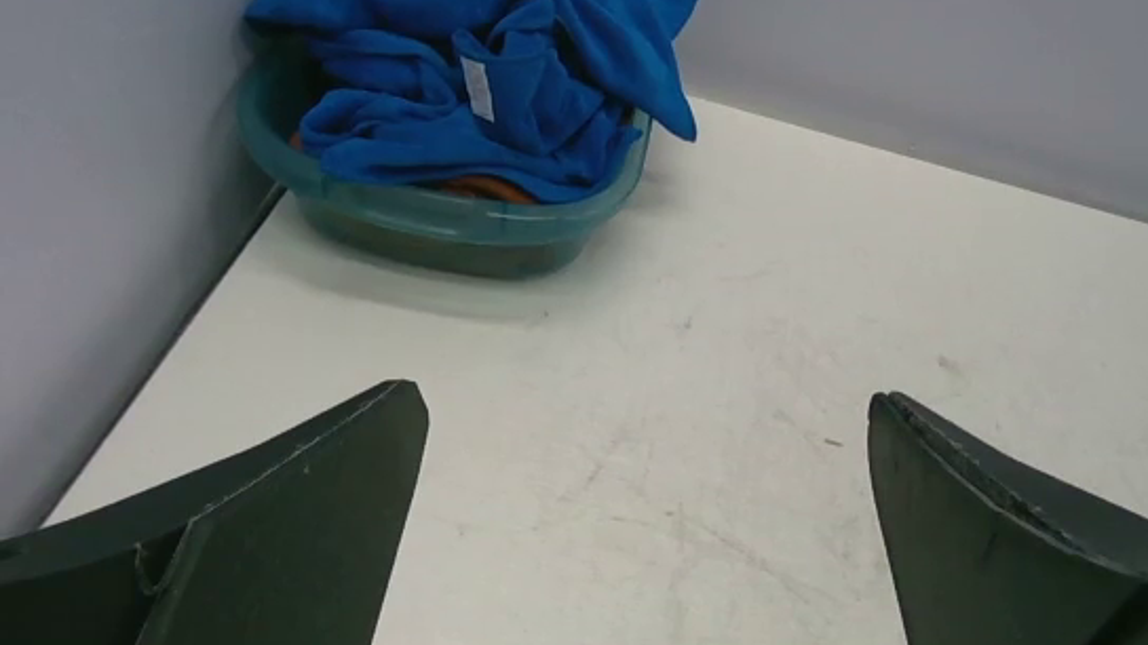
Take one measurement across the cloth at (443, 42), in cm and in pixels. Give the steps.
Real size ≈ 27.3 cm
Edge pixels: (250, 21), (676, 68)
Size in the image = √((676 - 250)² + (68 - 21)²) = 429 px
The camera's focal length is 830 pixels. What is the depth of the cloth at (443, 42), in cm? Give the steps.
Depth = focal length · real size / size in the image = 830 · 27.3 / 429 = 52.8 cm
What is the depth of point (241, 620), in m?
0.09
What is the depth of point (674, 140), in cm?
70.5
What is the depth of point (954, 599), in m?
0.10
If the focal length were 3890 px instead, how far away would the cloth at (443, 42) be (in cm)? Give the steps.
Depth = focal length · real size / size in the image = 3890 · 27.3 / 429 = 247.5 cm
